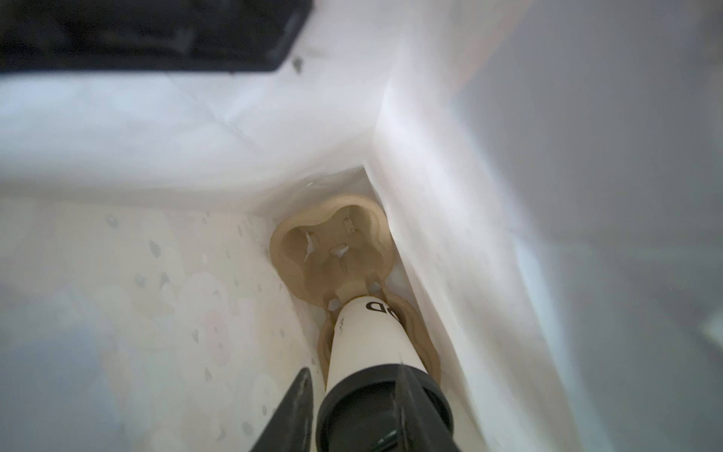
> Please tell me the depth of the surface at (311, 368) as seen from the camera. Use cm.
20.0 centimeters.
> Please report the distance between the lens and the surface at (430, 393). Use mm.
145 millimeters.
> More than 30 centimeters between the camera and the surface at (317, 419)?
No.
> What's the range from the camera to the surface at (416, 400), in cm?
7.6 centimeters.
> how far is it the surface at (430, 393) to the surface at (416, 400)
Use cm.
8.3 centimeters.
